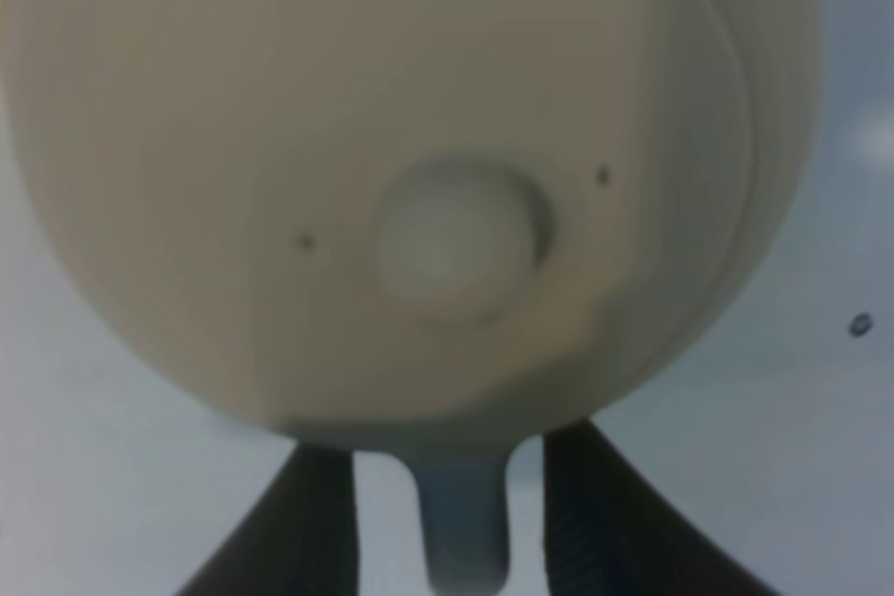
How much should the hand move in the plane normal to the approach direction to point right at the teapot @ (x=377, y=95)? Left: 0.6 centimeters, up: 5.2 centimeters
